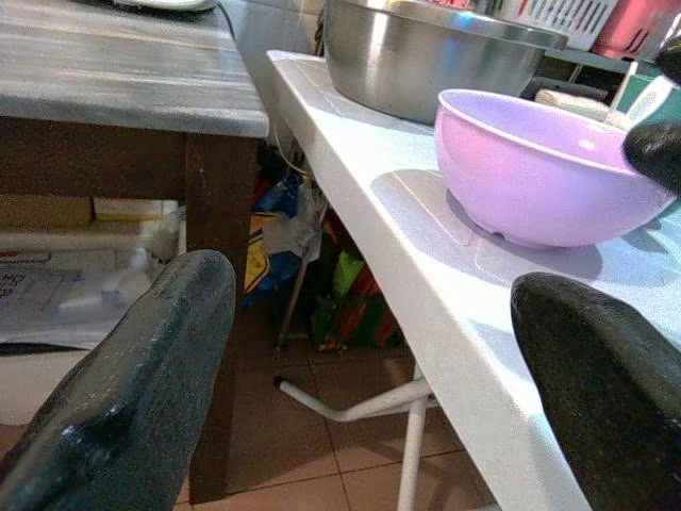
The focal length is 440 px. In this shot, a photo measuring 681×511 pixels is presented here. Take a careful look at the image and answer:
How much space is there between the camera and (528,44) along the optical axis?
0.391 metres

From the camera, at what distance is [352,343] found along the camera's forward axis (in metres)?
1.052

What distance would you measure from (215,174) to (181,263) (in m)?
0.311

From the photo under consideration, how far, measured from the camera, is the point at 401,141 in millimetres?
386

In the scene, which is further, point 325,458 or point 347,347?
point 347,347

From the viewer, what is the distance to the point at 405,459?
674mm

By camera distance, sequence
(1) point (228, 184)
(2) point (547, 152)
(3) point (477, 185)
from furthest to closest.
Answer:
1. (1) point (228, 184)
2. (3) point (477, 185)
3. (2) point (547, 152)

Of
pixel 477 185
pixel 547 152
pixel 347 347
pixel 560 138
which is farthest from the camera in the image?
pixel 347 347

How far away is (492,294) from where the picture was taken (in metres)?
0.203

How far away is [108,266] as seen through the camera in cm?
81.1

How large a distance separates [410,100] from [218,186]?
20.6 cm

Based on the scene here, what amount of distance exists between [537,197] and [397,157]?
159 mm

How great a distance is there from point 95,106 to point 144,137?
44mm

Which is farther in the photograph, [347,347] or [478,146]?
[347,347]

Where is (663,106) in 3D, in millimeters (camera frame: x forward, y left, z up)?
(282, -212, 99)

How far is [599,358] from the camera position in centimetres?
6.8

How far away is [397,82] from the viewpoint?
0.419 meters

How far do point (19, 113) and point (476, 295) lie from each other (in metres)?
0.320

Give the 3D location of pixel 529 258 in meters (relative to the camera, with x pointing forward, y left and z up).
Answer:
(0.240, -0.103, -0.002)

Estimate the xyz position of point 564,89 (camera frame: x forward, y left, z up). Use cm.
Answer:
(70.0, -36.2, 27.3)

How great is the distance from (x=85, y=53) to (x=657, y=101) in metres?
0.469

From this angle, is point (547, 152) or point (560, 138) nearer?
point (547, 152)

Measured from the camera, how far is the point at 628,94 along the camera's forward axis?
12.30 inches
